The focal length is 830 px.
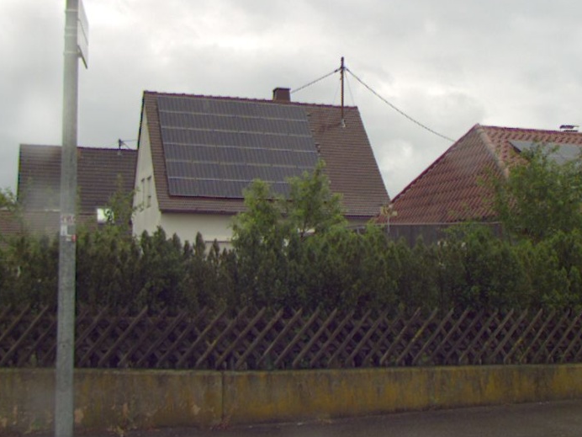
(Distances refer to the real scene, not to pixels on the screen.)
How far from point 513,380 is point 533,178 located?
6.79 m

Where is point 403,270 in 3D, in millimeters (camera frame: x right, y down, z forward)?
(1155, 521, 8717)

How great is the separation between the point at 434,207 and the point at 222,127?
1309cm

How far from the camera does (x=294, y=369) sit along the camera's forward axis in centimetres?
796

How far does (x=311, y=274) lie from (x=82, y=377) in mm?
2482

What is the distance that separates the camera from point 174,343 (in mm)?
7740

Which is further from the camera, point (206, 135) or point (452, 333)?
point (206, 135)

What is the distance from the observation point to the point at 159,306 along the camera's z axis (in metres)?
7.82

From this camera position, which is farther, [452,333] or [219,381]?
[452,333]

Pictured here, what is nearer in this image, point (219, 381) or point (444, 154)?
point (219, 381)

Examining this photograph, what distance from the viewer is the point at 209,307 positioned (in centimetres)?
826

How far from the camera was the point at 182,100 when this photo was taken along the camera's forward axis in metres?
33.6

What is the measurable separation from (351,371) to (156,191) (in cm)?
2369

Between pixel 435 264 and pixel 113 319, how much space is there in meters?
3.55

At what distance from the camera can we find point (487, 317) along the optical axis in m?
8.87

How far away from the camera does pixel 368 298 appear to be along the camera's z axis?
342 inches

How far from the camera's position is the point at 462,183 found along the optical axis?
21.6m

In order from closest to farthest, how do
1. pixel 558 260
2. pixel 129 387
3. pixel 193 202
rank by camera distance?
1. pixel 129 387
2. pixel 558 260
3. pixel 193 202

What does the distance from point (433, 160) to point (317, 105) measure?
12.8 m

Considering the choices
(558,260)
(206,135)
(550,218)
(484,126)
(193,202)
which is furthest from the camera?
(206,135)

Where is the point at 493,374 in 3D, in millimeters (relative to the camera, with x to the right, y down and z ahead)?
(2077, 1546, 8729)

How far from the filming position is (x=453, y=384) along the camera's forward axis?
8581 millimetres

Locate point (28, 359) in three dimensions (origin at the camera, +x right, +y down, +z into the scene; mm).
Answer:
(-2470, 1260, 7644)
